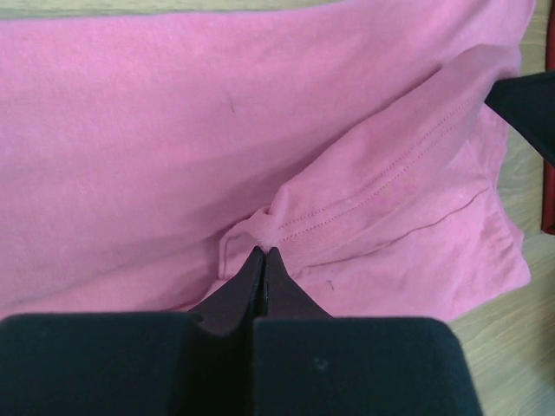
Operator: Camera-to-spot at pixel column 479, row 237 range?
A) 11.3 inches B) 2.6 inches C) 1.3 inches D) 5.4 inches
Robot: A
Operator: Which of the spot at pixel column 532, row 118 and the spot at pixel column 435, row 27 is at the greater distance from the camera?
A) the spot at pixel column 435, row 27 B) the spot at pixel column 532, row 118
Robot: A
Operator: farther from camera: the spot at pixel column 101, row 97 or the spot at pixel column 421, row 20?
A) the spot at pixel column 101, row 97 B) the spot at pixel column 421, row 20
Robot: B
